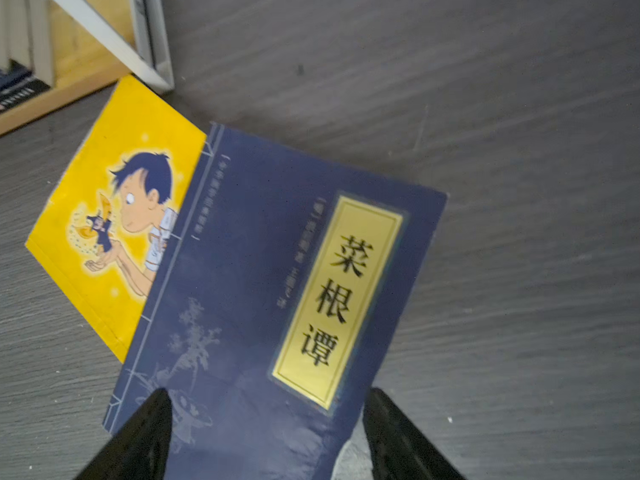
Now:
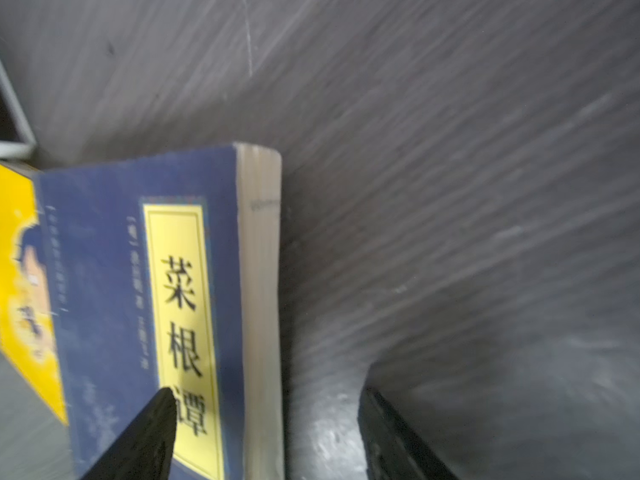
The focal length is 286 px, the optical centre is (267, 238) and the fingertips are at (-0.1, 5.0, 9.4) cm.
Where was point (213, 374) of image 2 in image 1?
[357, 323]
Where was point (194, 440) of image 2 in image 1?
[311, 368]
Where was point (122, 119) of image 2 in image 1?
[290, 120]
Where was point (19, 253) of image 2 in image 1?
[121, 169]
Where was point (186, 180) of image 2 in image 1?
[395, 197]
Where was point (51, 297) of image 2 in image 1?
[183, 223]
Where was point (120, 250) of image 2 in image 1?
[296, 216]
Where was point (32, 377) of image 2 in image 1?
[72, 285]
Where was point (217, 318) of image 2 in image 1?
[382, 288]
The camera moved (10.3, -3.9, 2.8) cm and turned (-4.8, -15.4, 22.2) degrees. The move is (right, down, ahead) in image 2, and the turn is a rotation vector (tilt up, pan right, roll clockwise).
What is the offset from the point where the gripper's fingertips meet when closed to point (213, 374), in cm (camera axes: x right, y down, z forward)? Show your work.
Same point in image 1: (357, 323)
Lens distortion: small
Corrected for the turn = (357, 323) rotated by (4.8, 15.4, -22.2) degrees = (473, 247)
Disparity in x = 473 - 213 = 260 px
Pixels from centre = 473 - 267 = 206 px
Depth = (focal length * move right - pixels from centre * move ahead) / disparity = (286 * 10.3 - 206 * 2.8) / 260 = (2945.8 - 576.8) / 260 = 2369 / 260 = 9.1 cm
Right of the camera ~ -1.7 cm
Down from the camera ~ 4.0 cm
From the fingertips = (right, down, depth) - fingertips = (-1.7, 4.0, 9.1) - (-0.1, 5.0, 9.4) = (-1.6, -1.0, -0.3) cm
Between the fingers? maybe
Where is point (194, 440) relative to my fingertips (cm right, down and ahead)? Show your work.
Same point in image 1: (311, 368)
Lens distortion: small
Corrected for the turn = (311, 368) rotated by (4.8, 15.4, -22.2) degrees = (437, 309)
Disparity in x = 437 - 194 = 243 px
Pixels from centre = 437 - 267 = 170 px
Depth = (focal length * move right - pixels from centre * move ahead) / disparity = (286 * 10.3 - 170 * 2.8) / 243 = (2945.8 - 476) / 243 = 2469.8 / 243 = 10.2 cm
Right of the camera ~ -2.6 cm
Down from the camera ~ 6.7 cm
From the fingertips = (right, down, depth) - fingertips = (-2.6, 6.7, 10.2) - (-0.1, 5.0, 9.4) = (-2.5, 1.7, 0.8) cm
Between the fingers? no
